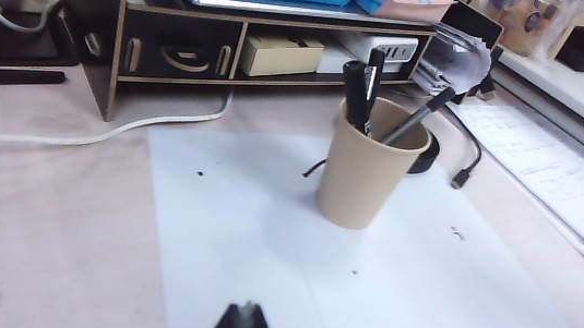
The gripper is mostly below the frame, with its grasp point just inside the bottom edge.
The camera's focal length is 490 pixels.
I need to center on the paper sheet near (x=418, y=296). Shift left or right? Right.
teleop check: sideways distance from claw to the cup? 6.0 cm to the right.
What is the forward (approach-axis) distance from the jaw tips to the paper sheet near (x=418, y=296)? 19.8 cm.
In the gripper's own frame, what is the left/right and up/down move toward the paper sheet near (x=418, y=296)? 9.9 cm to the right, then 21.4 cm down.
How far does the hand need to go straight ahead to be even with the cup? 24.6 cm.
